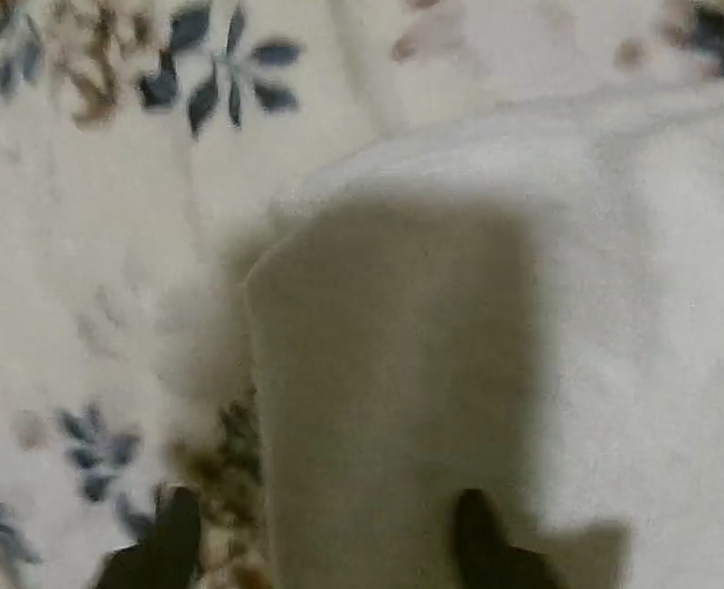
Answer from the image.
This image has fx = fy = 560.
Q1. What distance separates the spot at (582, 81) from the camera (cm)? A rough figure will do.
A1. 10 cm

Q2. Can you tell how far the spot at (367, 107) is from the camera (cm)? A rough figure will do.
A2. 12 cm

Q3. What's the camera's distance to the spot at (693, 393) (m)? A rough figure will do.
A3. 0.09 m

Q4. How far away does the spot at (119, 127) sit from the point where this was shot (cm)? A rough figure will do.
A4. 15 cm

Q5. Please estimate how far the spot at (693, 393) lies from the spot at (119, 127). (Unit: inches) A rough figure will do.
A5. 6 in

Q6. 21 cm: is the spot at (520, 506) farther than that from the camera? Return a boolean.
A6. False

